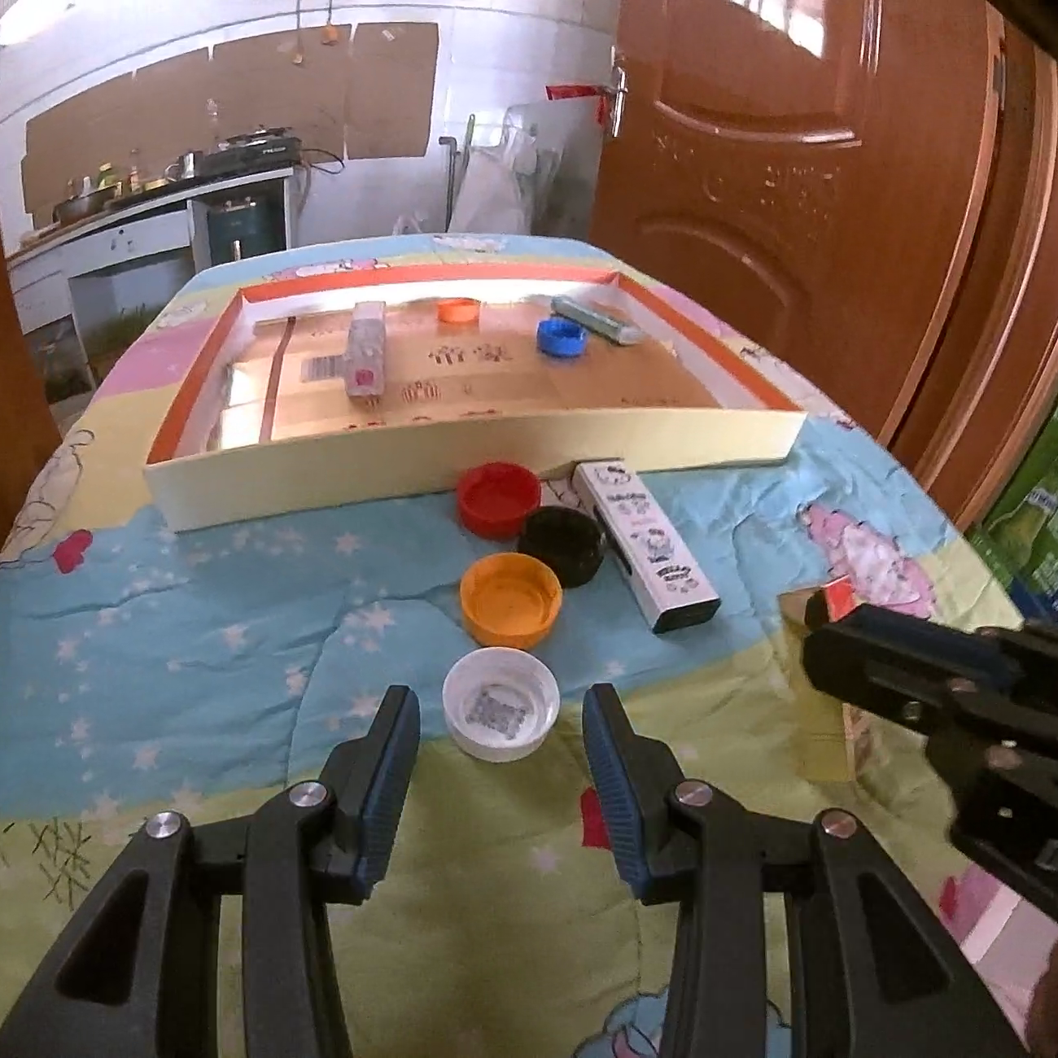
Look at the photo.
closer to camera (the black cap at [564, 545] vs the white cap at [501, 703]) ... The white cap.
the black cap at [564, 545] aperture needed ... 3.0 centimeters.
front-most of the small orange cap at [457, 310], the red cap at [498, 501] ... The red cap.
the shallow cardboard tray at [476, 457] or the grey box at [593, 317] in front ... The shallow cardboard tray.
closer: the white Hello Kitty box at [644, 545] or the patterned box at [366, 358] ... The white Hello Kitty box.
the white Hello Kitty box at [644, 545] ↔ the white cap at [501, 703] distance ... 7.5 centimeters.
